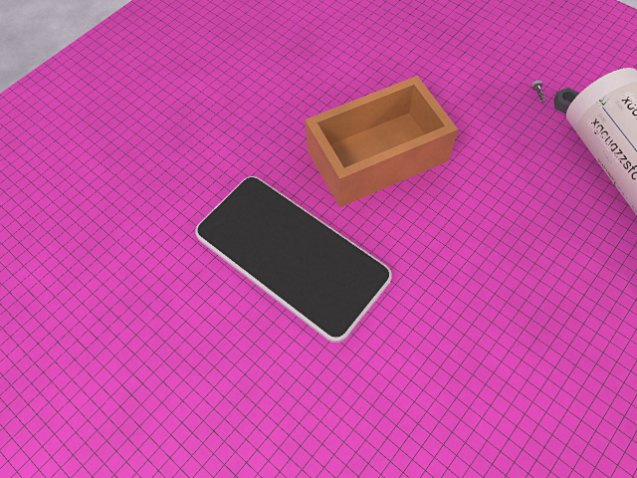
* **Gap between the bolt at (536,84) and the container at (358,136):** 4 inches
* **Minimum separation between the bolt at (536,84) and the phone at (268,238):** 8 inches
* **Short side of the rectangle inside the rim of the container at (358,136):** 2 inches
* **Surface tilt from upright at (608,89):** 61 degrees
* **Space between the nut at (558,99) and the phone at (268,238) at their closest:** 9 inches
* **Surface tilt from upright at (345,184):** 0 degrees
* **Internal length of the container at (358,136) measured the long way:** 3 inches
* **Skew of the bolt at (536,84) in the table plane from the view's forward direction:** 4 degrees
